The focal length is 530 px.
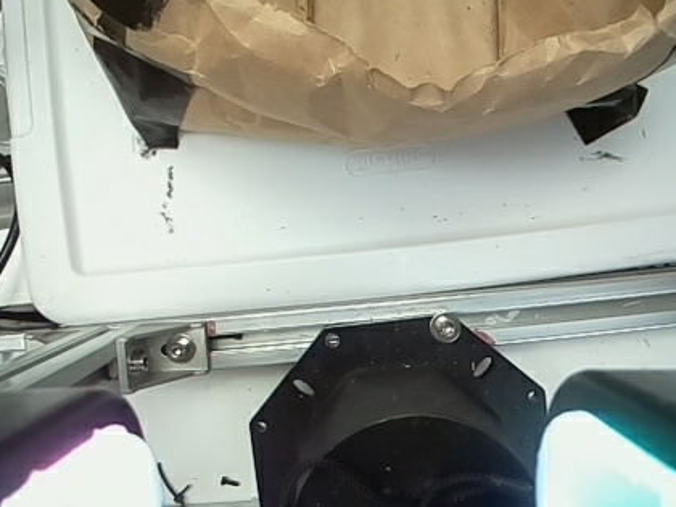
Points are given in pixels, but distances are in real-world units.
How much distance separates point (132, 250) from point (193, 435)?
107mm

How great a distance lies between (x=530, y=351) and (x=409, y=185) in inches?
4.32

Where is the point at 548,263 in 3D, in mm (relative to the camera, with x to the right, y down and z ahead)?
(112, 5, 284)

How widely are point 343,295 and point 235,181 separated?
86 mm

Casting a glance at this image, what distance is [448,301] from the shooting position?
0.284m

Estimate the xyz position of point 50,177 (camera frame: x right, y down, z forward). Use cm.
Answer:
(-15.9, -4.2, 28.6)

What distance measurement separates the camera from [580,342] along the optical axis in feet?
0.935

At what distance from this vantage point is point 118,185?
0.953 feet

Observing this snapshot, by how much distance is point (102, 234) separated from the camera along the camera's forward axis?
0.951 feet

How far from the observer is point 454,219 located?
0.287m

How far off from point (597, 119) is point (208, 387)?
255mm

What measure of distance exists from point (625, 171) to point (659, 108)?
41mm

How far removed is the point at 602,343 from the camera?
0.935ft

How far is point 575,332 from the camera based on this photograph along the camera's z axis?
0.284 meters

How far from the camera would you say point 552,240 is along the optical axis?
0.932 feet

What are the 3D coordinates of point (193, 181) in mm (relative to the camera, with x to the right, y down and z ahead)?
(-79, -40, 290)

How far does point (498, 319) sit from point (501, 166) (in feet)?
0.271

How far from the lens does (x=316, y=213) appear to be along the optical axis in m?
0.289
